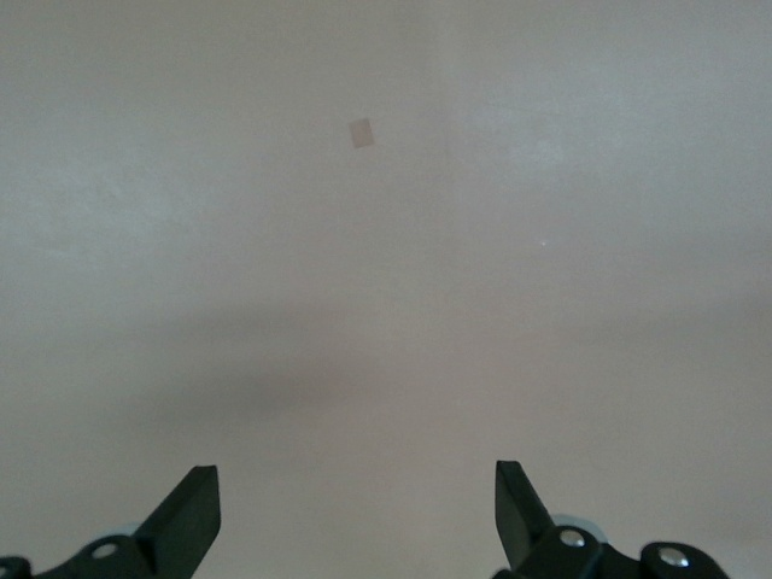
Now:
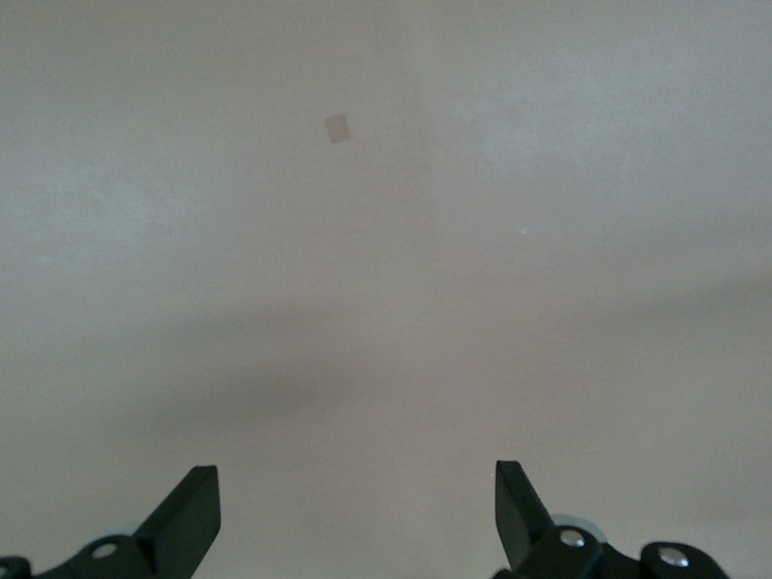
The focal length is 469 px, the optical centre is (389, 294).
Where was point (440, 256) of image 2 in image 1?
[459, 265]
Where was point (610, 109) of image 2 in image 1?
[636, 124]
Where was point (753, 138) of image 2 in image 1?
out of view
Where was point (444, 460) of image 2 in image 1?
[454, 471]
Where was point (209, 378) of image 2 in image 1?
[219, 380]
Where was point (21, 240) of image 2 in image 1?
[35, 234]
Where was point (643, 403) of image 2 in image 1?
[657, 420]
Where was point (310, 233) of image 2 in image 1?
[329, 237]
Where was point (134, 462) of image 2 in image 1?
[139, 463]
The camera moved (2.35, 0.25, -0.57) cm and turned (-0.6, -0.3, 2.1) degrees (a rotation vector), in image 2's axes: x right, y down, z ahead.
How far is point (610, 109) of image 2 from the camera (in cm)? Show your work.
Match in image 1: (636, 124)
Lens distortion: small
Corrected for the turn = (636, 124) rotated by (0.6, 0.3, -2.1) degrees = (634, 109)
Disparity in x = 634 - 610 = 24 px
Pixels from centre = 634 - 389 = 245 px
Depth = (focal length * move right - pixels from centre * move ahead) / disparity = (469 * 2.35 - 245 * (-0.57)) / 24 = (1102.15 - (-139.65)) / 24 = 1241.8 / 24 = 51.7 cm
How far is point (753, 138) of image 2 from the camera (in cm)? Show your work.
Match in image 1: out of view, so can't triangulate
Depth by eye ~ 52.0 cm
